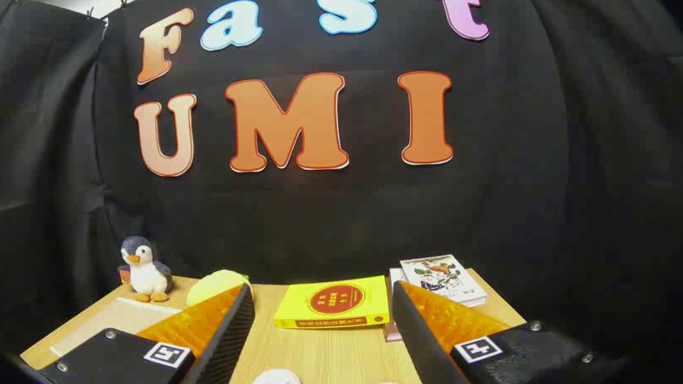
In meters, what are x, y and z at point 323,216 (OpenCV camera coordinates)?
(-0.052, 0.082, 0.803)

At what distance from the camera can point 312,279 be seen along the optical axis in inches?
33.15

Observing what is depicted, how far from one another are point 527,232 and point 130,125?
151.8cm

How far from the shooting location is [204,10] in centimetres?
68.8

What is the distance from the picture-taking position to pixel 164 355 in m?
0.062

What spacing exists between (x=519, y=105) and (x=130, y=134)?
1.398m

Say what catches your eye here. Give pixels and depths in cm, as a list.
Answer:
- picture cover (443, 278): 56.5 cm
- plush penguin (144, 269): 59.2 cm
- wooden table (328, 364): 42.3 cm
- yellow book (332, 304): 55.8 cm

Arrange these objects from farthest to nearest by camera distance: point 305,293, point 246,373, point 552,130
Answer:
point 552,130, point 305,293, point 246,373

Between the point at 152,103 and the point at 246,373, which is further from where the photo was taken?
the point at 152,103

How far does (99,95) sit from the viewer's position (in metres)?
0.775

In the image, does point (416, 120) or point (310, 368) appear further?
point (416, 120)

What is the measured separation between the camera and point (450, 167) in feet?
2.514

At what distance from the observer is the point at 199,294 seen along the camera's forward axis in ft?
1.699

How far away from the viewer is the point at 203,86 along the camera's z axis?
0.740 meters

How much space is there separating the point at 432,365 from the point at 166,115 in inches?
40.01

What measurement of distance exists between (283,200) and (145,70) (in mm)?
798

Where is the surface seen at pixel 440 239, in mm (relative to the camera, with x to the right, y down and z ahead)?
(309, 172, 807)

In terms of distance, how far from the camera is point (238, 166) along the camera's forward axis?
78.1 cm
